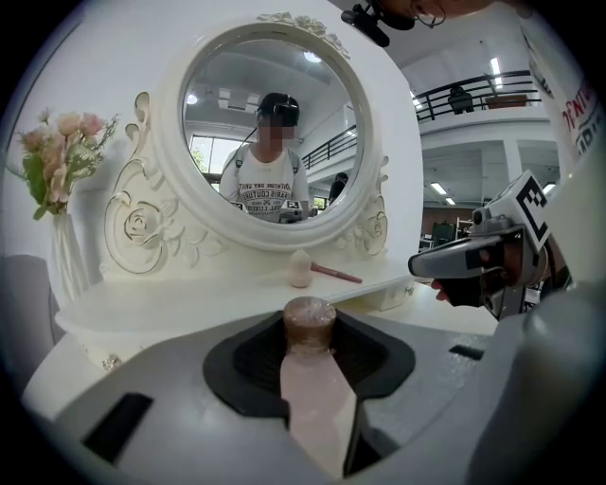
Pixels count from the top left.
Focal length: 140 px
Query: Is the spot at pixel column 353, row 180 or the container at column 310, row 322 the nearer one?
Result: The container at column 310, row 322
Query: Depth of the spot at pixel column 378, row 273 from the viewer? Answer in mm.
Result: Approximately 301 millimeters
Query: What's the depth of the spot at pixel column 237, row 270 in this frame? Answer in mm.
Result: Approximately 241 millimeters
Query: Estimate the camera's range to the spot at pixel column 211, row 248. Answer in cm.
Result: Approximately 21.6 centimeters
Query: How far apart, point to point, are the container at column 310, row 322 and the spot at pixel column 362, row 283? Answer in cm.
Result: Approximately 19.8 centimeters
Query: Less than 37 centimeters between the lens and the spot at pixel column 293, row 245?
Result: Yep
